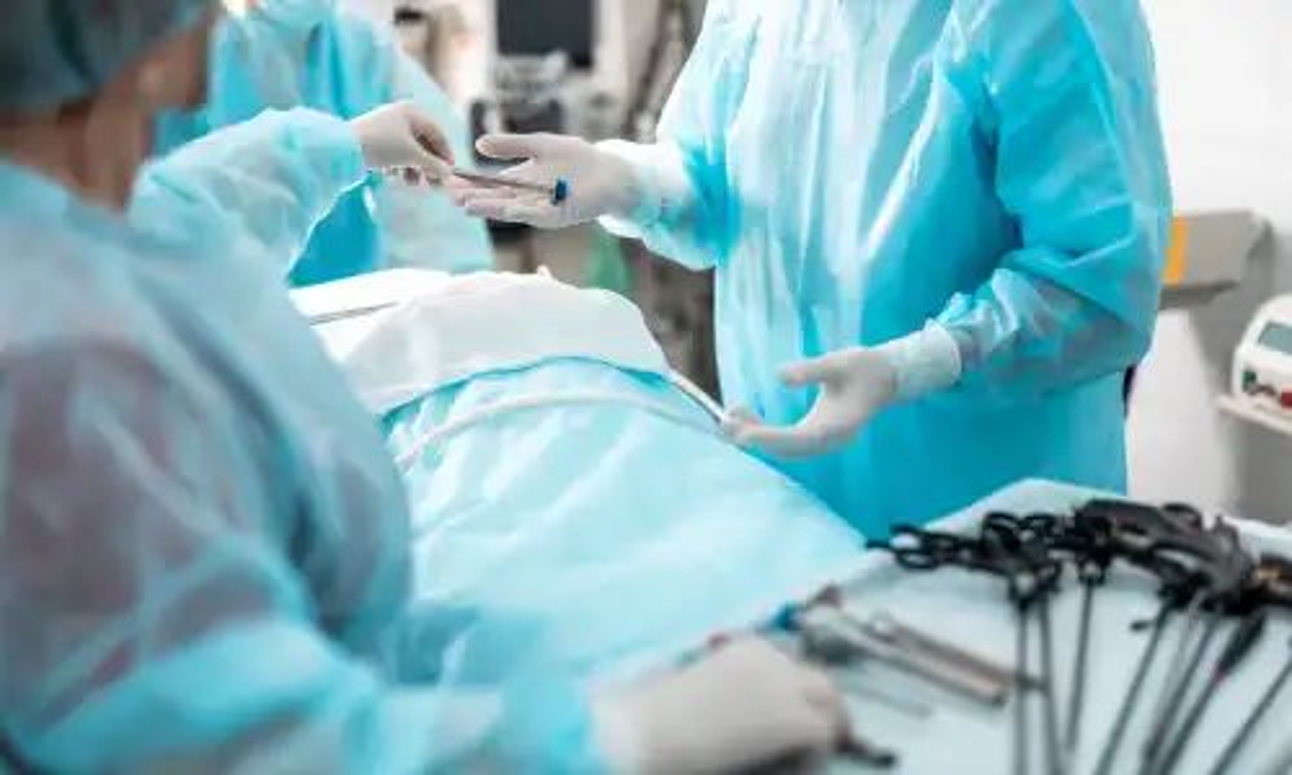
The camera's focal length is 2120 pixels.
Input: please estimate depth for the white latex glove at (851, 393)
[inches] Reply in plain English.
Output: The camera sees the white latex glove at (851, 393) at a depth of 84.6 inches.
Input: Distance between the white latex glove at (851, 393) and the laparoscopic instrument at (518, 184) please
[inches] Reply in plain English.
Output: The straight-line distance between the white latex glove at (851, 393) and the laparoscopic instrument at (518, 184) is 24.1 inches.
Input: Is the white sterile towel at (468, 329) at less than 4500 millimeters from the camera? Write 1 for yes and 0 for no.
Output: 1
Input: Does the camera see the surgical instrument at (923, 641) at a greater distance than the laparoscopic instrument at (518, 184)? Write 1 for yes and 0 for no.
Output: 0
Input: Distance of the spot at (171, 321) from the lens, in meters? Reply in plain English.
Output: The spot at (171, 321) is at a depth of 1.516 meters.
